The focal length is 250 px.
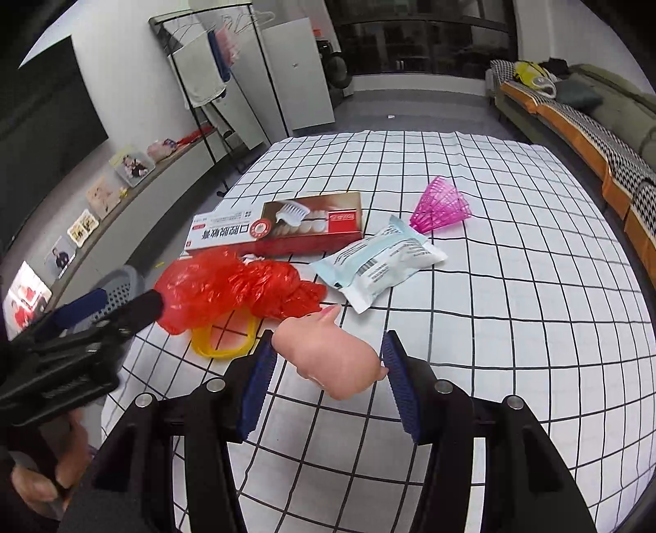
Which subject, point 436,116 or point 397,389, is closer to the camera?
point 397,389

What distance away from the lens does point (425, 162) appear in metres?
0.366

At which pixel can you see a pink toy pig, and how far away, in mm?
(328,359), 92 mm

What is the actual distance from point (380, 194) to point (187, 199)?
1.659m

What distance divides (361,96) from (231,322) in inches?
126.57

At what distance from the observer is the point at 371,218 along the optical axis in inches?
11.78

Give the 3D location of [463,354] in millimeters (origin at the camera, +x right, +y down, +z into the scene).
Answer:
(107, 60, 176)

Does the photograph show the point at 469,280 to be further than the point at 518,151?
No

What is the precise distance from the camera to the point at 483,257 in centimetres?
22.9

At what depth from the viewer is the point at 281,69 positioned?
1298 mm

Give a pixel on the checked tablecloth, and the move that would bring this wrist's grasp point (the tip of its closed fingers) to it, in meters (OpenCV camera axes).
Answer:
[513,328], offset (0.160, 0.006, 0.047)

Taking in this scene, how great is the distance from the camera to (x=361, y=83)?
92.78 inches

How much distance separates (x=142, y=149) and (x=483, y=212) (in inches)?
64.63

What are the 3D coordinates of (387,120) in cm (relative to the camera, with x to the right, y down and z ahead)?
(48.9, -135.3, 179.5)

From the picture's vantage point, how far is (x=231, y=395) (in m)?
0.072

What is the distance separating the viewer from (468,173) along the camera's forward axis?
0.330m

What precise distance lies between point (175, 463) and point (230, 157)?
5.609 feet

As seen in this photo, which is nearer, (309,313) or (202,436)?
(202,436)

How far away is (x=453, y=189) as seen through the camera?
9.27 inches
